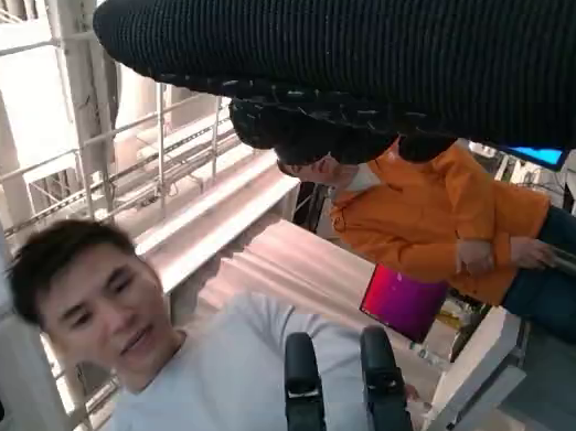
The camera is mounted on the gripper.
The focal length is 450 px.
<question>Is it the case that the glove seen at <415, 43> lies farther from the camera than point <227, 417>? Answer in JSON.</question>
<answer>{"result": false}</answer>
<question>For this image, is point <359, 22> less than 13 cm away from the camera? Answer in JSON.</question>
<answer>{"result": true}</answer>
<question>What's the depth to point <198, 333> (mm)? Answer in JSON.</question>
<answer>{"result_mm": 607}</answer>
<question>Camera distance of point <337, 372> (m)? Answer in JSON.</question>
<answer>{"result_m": 0.502}</answer>
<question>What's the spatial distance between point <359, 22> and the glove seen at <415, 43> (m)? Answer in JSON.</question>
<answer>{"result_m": 0.009}</answer>
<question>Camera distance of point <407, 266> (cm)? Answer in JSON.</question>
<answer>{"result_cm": 126.3}</answer>
